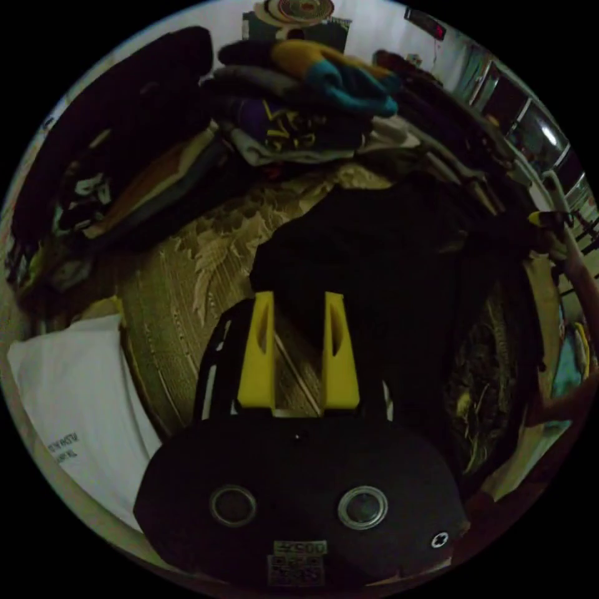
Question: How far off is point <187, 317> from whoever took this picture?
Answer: 22.7 cm.

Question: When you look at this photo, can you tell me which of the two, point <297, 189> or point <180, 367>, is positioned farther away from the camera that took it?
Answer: Point <297, 189>.

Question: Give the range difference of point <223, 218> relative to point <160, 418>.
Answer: 9.8 cm.

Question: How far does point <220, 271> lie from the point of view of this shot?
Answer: 24.9 cm.

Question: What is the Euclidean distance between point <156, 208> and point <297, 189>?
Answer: 27.1 cm.

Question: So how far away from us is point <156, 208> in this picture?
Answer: 21.2 cm.

